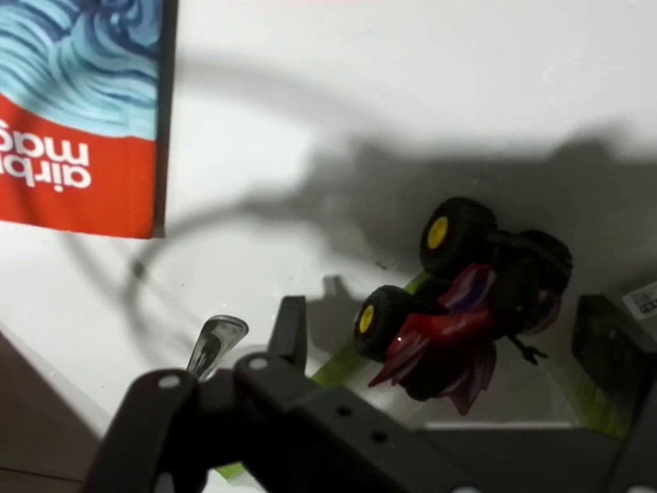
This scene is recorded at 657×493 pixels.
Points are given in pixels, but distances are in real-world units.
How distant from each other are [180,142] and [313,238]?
0.061 metres

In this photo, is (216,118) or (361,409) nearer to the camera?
(361,409)

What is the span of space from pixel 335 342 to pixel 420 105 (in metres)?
0.125

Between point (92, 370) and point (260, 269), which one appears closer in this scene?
point (260, 269)

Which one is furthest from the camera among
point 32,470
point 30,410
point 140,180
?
point 32,470

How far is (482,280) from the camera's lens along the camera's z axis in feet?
0.545

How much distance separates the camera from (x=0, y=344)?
0.796 ft

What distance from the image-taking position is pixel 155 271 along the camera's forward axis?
212mm

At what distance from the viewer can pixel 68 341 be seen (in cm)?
24.2

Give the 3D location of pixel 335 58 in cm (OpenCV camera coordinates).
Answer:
(0.2, -5.7, 15.3)

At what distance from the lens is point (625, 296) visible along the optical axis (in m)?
0.209

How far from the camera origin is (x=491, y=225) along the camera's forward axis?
17.5 cm

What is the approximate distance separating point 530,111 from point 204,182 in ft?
0.377

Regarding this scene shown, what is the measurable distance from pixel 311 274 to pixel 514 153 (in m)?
0.094

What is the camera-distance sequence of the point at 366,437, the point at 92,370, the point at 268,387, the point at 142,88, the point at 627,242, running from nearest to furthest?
the point at 366,437 < the point at 268,387 < the point at 142,88 < the point at 627,242 < the point at 92,370

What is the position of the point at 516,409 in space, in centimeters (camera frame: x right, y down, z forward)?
(10.6, 9.2, 27.8)

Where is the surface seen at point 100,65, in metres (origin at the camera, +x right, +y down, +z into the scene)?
(-0.064, -0.051, 0.146)

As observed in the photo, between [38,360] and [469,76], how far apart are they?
0.236m

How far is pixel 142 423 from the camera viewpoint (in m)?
0.096

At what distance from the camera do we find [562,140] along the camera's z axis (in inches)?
6.71

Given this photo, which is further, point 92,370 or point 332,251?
point 92,370

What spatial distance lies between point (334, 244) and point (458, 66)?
0.270 ft

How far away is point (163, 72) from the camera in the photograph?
0.156 metres
